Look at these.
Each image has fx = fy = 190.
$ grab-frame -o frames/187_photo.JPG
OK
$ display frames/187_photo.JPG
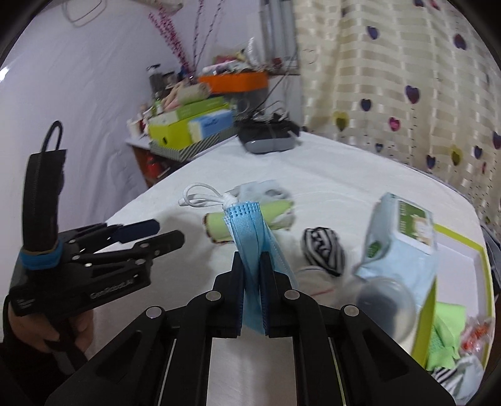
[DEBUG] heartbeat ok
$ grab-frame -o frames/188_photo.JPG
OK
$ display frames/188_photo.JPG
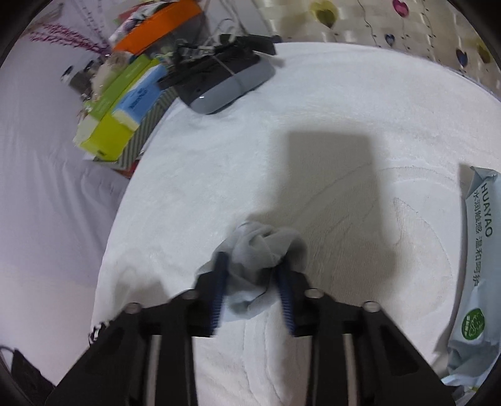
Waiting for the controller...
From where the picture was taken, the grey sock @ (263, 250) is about 9.7 cm away.
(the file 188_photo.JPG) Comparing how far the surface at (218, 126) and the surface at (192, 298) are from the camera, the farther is the surface at (218, 126).
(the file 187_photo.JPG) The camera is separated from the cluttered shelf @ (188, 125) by 53.7 cm.
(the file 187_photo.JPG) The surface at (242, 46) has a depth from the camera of 63.9 cm.
